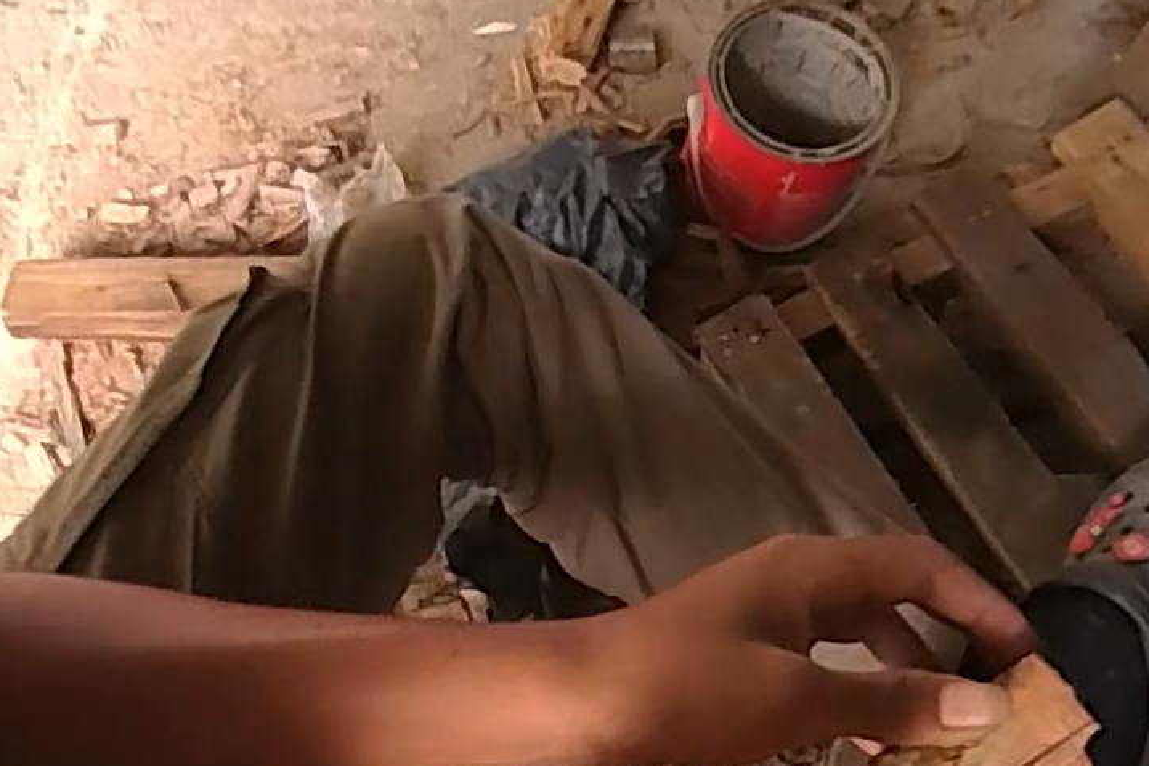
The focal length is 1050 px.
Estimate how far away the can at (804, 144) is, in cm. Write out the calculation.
Opposite edges: (791, 3), (791, 253)
Real size ≈ 21.4 cm
Apparent size = 253 − 3 = 250 px
Depth = focal length × real size ÷ apparent size = 1050 × 21.4 ÷ 250 = 89.9 cm
